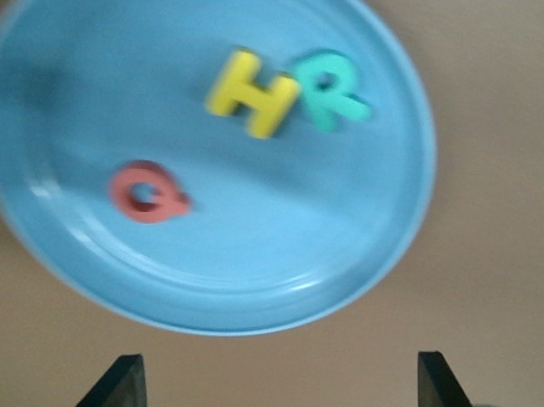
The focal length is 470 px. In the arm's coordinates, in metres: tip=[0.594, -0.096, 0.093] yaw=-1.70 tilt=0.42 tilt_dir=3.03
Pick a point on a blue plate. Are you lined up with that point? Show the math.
Blue plate: at (101, 67)
Spot straight below the gripper: (288, 216)
Gap right in the image ~ -0.078 m
Gap up in the image ~ 0.080 m
Image right, in the arm's axes = (cos(yaw), sin(yaw)) = (cos(-1.70), sin(-1.70)) = (-0.129, -0.992)
Image up, in the arm's axes = (-sin(yaw), cos(yaw)) = (0.992, -0.129)
Move = gap right * image right + gap up * image up = -0.078 * (-0.129, -0.992) + 0.080 * (0.992, -0.129) = (0.089, 0.067) m
Target = tip + move = (0.594, -0.096) + (0.089, 0.067) = (0.683, -0.029) m
Length of the move = sqrt(0.089**2 + 0.067**2) = 0.111 m
Lined up (within 0.02 m)? 0.111 >= 0.02, so no
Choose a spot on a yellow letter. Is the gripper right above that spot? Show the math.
Yellow letter: at (234, 89)
Spot straight below the gripper: (288, 216)
Gap right in the image ~ -0.020 m
Gap up in the image ~ 0.071 m
Image right, in the arm's axes = (cos(yaw), sin(yaw)) = (cos(-1.70), sin(-1.70)) = (-0.129, -0.992)
Image up, in the arm's axes = (-sin(yaw), cos(yaw)) = (0.992, -0.129)
Move = gap right * image right + gap up * image up = -0.020 * (-0.129, -0.992) + 0.071 * (0.992, -0.129) = (0.073, 0.011) m
Target = tip + move = (0.594, -0.096) + (0.073, 0.011) = (0.667, -0.085) m
Length of the move = sqrt(0.073**2 + 0.011**2) = 0.074 m
Lined up (within 0.02 m)? 0.074 >= 0.02, so no
